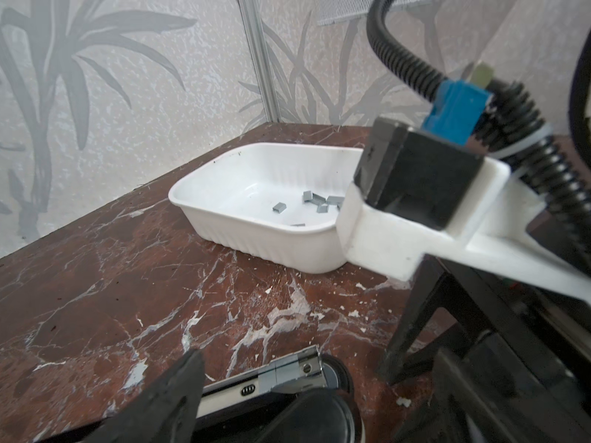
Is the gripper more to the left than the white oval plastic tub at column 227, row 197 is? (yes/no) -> No.
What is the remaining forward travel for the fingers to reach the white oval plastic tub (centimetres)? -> 29.4 cm more.
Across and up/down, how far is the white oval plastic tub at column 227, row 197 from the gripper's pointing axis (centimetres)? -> Move the gripper 13.4 cm left and 5.3 cm down.
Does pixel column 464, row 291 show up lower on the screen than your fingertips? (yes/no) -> No.
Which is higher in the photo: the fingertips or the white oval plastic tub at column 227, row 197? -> The white oval plastic tub at column 227, row 197 is higher in the photo.
